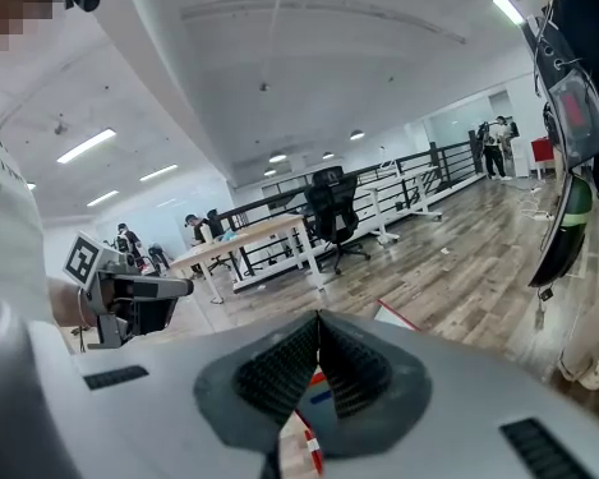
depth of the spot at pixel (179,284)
24 cm.
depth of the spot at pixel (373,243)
247 cm.
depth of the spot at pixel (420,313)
110 cm.
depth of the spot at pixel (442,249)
165 cm.
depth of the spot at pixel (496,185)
260 cm.
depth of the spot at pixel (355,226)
199 cm.
